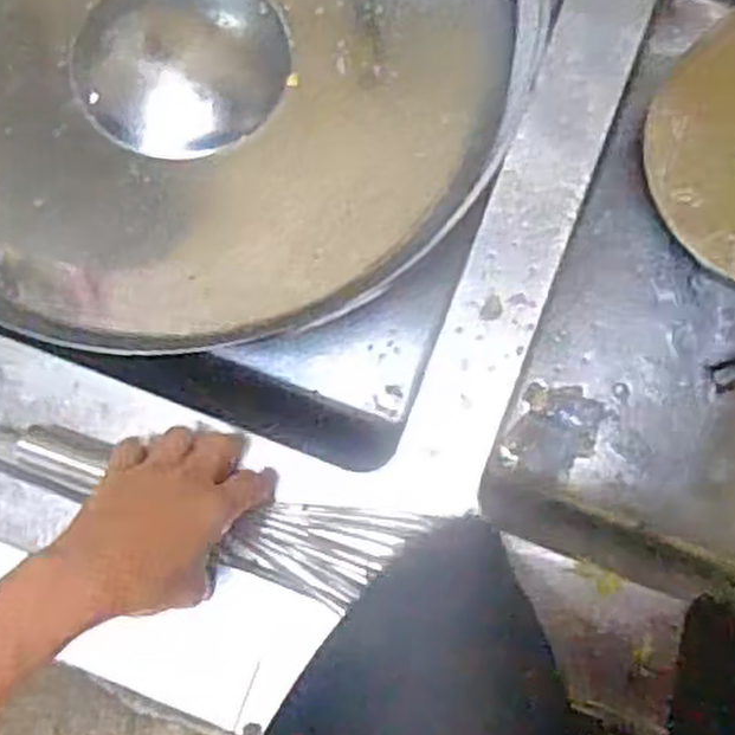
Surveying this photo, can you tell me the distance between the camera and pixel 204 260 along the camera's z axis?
62.1 cm

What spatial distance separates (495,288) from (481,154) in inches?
5.08

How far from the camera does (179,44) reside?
2.160ft

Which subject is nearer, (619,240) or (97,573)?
(97,573)

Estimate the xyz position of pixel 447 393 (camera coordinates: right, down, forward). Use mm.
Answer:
(47, 14, 534)

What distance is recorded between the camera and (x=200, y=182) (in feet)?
2.10

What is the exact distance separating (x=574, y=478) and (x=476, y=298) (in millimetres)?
346

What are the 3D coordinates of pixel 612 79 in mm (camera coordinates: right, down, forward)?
(146, -172, 536)

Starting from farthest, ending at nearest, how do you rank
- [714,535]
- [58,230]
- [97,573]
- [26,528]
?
1. [714,535]
2. [58,230]
3. [26,528]
4. [97,573]

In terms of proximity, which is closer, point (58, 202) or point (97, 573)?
point (97, 573)

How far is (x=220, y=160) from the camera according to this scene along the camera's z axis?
0.64m

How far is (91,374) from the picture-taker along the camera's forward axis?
560 millimetres

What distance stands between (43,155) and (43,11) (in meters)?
0.12

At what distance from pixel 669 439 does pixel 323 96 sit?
44.0 cm

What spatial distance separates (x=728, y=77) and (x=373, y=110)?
33.1cm

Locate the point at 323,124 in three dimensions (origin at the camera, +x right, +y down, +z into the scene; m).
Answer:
(-0.032, -0.175, 0.649)

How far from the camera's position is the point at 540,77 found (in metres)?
0.54

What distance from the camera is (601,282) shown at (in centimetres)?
82.7

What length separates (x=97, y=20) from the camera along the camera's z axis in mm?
657

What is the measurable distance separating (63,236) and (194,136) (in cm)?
11.9

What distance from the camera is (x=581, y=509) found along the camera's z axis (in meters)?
0.83

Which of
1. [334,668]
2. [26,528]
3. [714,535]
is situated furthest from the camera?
[714,535]

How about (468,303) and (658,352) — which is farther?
(658,352)
